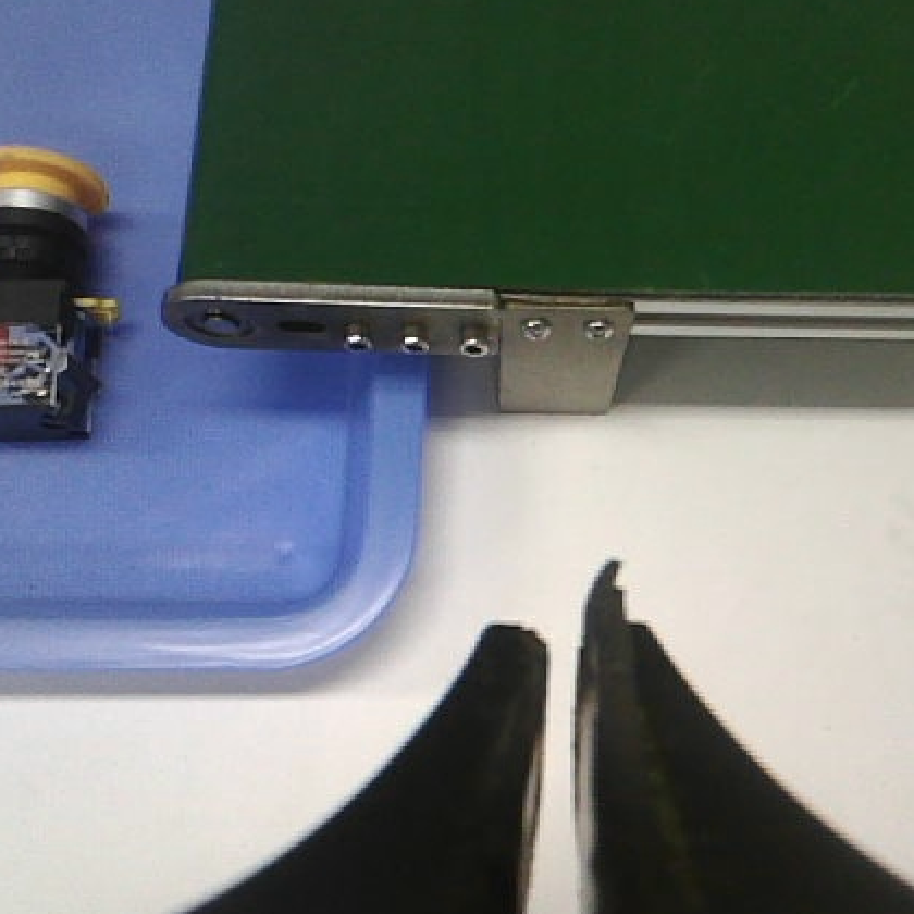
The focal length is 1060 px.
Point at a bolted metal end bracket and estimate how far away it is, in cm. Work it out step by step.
Location: (562, 342)
Opposite edges: (501, 354), (623, 354)
Size in the image = 623 - 501 = 122 px
Physical size ~ 3.3 cm
Distance from the camera = focal length * physical size / size in the image = 1060 * 3.3 / 122 = 28.7 cm
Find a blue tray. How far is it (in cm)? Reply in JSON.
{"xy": [229, 527], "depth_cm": 30.5}
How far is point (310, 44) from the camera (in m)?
0.282
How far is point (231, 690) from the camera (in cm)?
29.0
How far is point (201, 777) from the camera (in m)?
0.282
